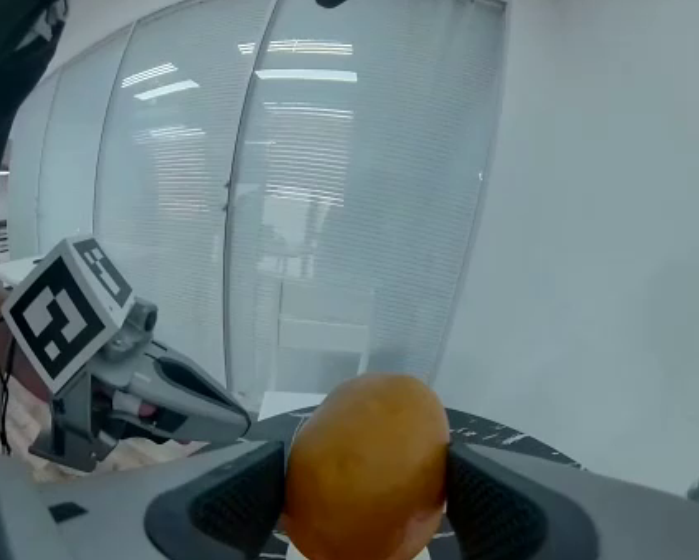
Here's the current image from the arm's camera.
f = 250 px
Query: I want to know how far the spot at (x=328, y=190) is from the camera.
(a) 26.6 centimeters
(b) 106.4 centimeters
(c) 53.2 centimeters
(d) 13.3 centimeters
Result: (b)
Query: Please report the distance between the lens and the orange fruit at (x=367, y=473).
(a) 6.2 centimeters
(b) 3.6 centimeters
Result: (a)
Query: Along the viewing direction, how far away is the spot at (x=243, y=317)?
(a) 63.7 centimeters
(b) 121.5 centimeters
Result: (b)
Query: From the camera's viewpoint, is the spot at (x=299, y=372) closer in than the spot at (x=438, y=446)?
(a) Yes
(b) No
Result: (b)
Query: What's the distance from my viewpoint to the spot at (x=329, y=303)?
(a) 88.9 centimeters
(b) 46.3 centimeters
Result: (a)
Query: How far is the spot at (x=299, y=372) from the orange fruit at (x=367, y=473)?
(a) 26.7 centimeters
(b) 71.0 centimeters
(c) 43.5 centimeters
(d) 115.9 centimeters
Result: (d)
